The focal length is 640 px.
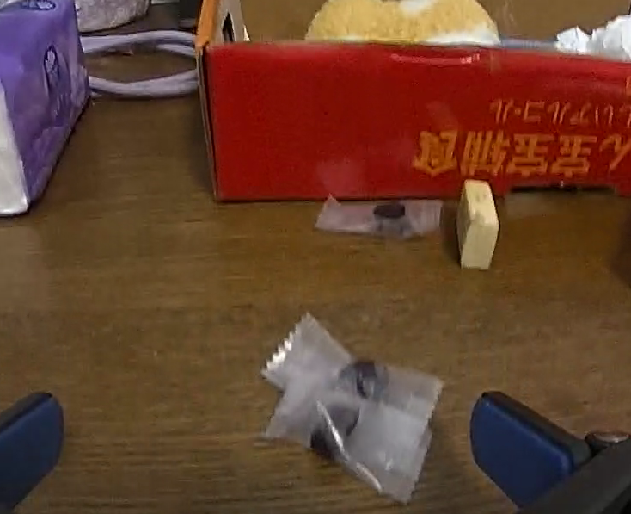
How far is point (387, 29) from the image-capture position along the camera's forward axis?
1.027 feet

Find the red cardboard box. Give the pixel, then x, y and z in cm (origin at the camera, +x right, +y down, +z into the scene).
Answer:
[490,126], at (7.5, -5.4, 26.2)

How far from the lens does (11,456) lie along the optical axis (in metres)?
0.107

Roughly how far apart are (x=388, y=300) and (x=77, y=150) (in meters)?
0.192

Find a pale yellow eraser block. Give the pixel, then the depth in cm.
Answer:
(477, 226), 23.4 cm

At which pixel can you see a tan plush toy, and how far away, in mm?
[400,15], 312 mm

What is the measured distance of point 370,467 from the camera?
16.7 centimetres

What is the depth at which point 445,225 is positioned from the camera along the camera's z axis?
0.266 m

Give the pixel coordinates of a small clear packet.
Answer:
(378, 217)

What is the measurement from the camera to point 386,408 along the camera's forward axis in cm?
17.7

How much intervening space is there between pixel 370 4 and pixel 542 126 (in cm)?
12.1

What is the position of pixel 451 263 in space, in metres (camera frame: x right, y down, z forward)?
(0.053, 0.003, 0.247)

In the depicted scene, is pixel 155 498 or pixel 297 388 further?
pixel 297 388

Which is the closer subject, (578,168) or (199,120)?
(578,168)

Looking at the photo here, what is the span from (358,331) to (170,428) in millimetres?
72

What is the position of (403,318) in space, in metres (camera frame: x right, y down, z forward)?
(0.031, 0.021, 0.222)

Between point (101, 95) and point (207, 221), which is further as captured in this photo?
point (101, 95)

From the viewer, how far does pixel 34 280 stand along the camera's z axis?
23.5cm

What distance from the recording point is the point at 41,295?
0.229 meters

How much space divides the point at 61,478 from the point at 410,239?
161 mm

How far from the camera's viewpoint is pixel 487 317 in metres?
0.222
